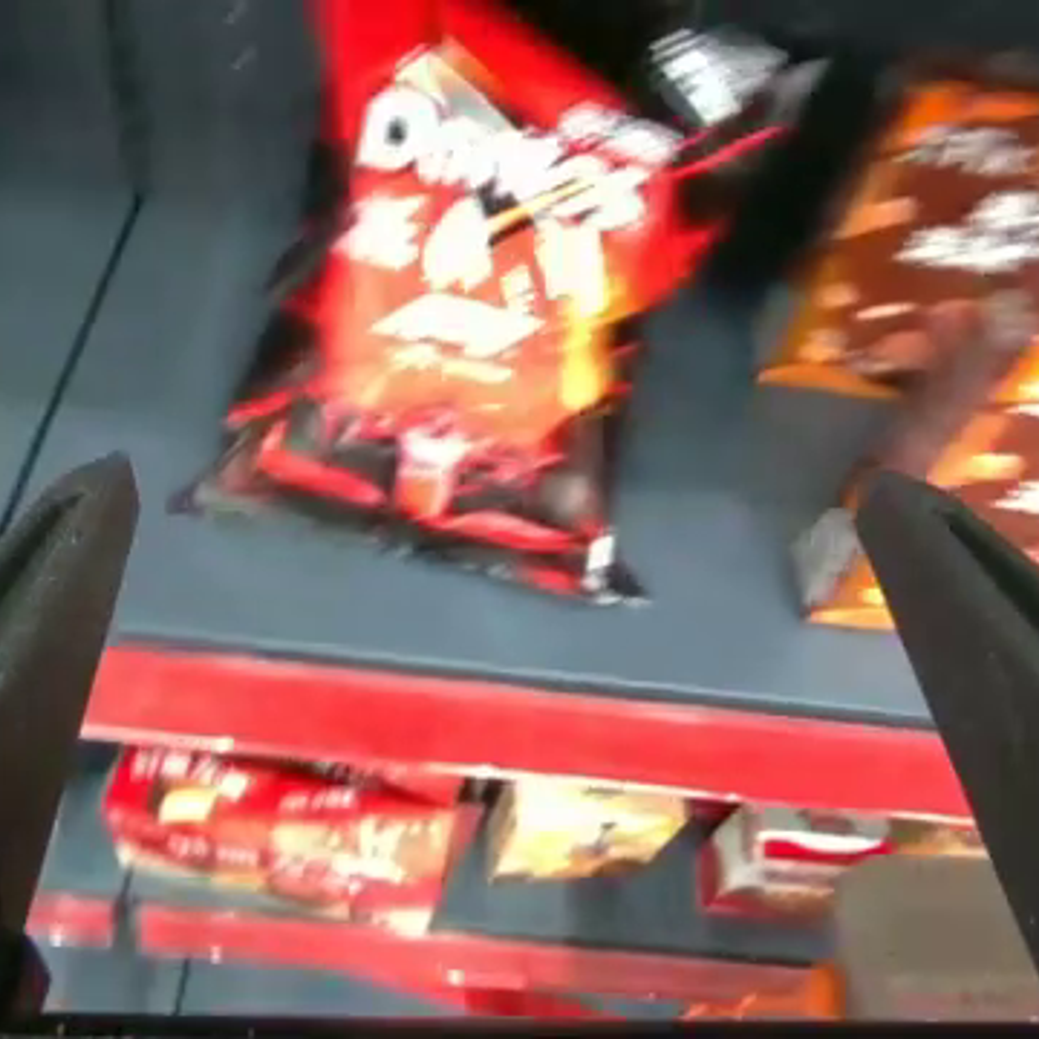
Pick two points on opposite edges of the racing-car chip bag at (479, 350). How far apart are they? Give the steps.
Actual size: about 18.8 cm
Endpoints: (425, 555), (559, 53)
Size in pixels = sqrt((559 - 425)^2 + (555 - 53)^2) = 520 px
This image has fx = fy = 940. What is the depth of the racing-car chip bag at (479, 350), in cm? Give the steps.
Distance = focal length * actual size / size in pixels = 940 * 18.8 / 520 = 34.0 cm
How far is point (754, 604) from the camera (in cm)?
41.4
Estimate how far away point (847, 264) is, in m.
0.432
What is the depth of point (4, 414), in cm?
43.3
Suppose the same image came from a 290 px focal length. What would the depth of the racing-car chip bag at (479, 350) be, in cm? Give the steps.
Distance = focal length * actual size / size in pixels = 290 * 18.8 / 520 = 10.5 cm
